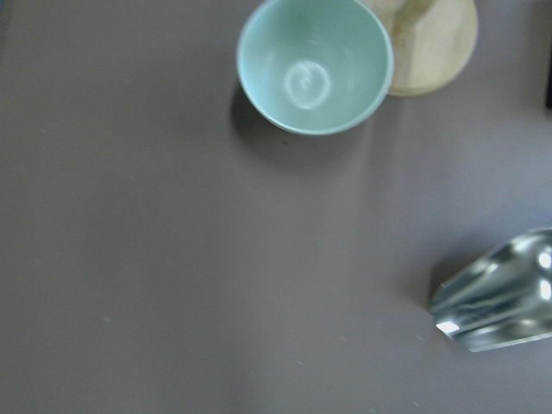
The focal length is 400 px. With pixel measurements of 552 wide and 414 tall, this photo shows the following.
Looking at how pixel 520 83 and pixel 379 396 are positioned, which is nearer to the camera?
pixel 379 396

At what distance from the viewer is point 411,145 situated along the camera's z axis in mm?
405

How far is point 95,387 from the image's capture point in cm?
37.9

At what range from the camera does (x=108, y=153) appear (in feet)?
1.305

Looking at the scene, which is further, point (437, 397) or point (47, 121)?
point (47, 121)

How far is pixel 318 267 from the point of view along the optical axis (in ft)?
1.273

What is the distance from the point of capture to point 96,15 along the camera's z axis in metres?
0.414

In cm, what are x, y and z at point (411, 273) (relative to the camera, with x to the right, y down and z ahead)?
(13.2, 6.7, 38.8)

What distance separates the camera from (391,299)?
38.5cm

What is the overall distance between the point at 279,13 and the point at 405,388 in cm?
37.5

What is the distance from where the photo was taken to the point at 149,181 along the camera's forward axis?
39.5 cm

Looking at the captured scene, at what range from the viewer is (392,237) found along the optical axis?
39.1cm

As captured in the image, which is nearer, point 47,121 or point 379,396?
point 379,396

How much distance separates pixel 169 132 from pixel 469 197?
307 millimetres

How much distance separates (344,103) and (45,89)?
0.995 ft

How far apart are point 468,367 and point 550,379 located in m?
0.080

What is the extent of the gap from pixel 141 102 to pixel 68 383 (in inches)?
11.14

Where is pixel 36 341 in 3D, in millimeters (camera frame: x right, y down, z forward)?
(-230, 131, 381)

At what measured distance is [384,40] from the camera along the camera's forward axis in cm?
36.8

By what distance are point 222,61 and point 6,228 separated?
27.0 cm

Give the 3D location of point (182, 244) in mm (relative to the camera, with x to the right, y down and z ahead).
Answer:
(-92, 38, 389)
